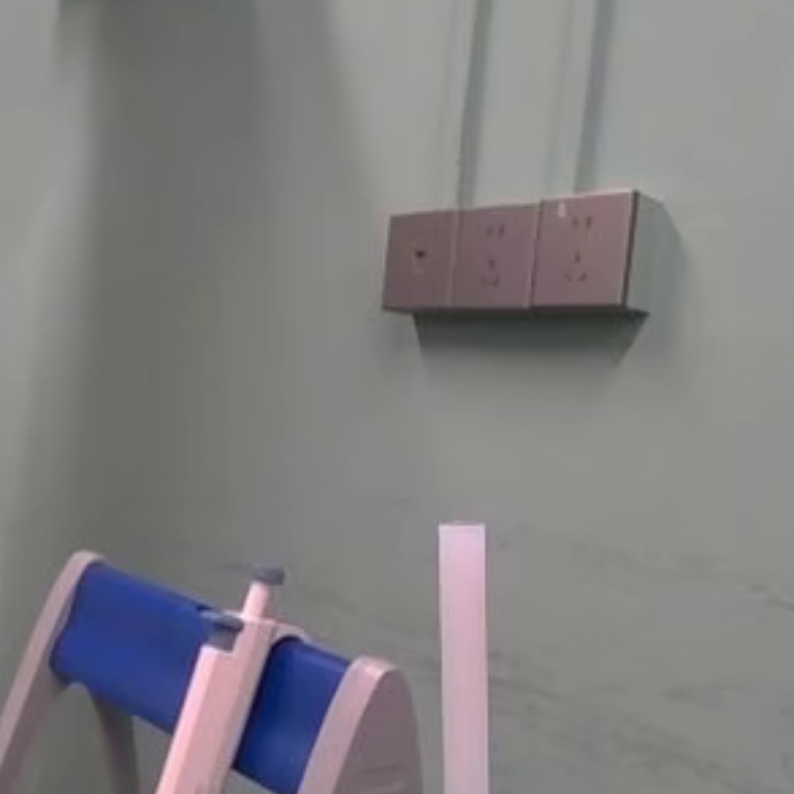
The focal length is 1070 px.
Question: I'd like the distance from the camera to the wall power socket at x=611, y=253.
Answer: 79.2 cm

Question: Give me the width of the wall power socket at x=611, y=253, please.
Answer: 8.6 cm

